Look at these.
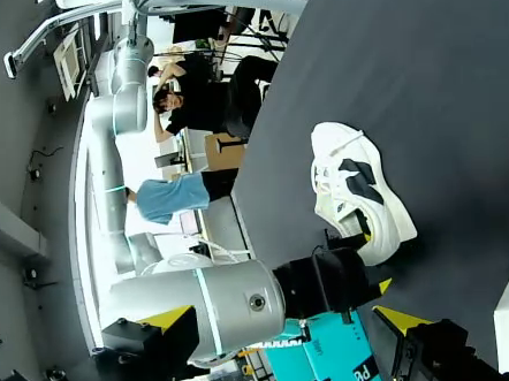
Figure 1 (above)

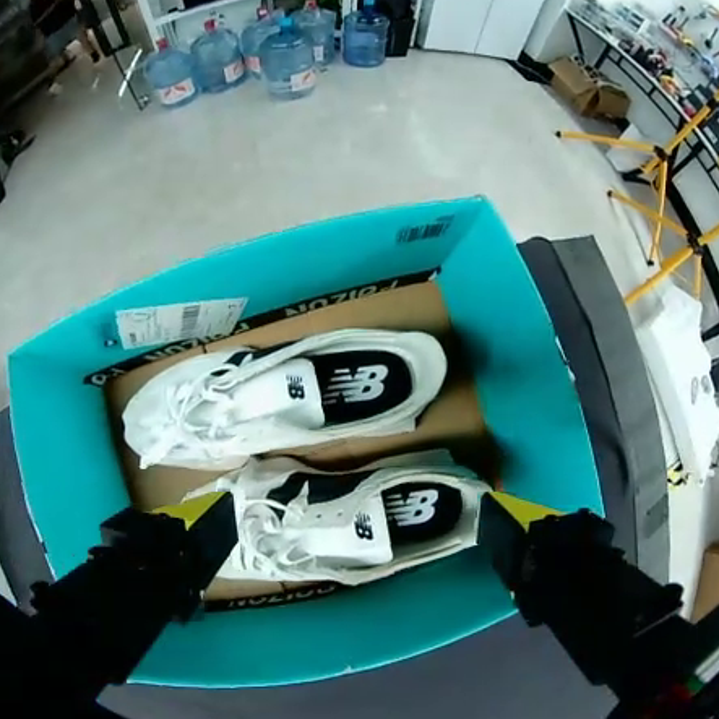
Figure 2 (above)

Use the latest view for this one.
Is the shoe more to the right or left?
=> Left.
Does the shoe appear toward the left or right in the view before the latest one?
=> Right.
